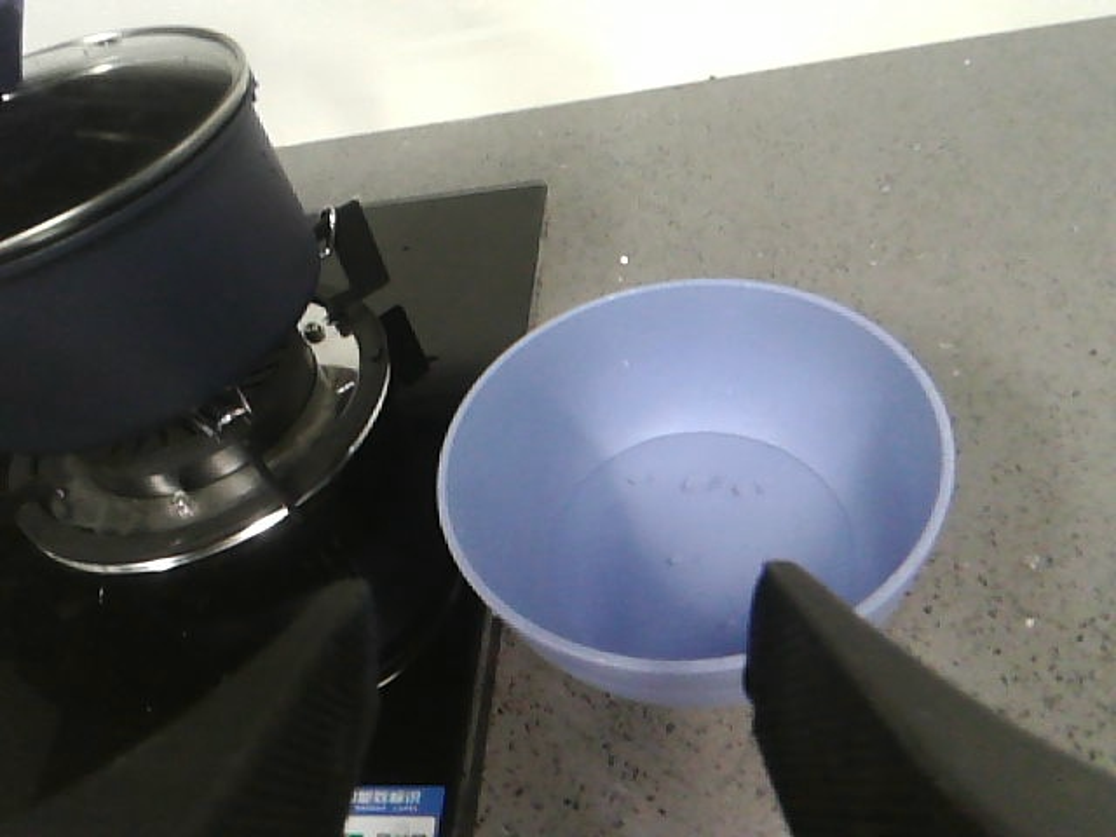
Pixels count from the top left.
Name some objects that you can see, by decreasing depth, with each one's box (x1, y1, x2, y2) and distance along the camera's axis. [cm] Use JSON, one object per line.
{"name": "blue plastic bowl", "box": [438, 279, 954, 706], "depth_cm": 32.6}
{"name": "black gas stove", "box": [0, 185, 546, 837], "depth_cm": 31.8}
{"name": "dark blue cooking pot", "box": [0, 28, 319, 452], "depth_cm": 27.2}

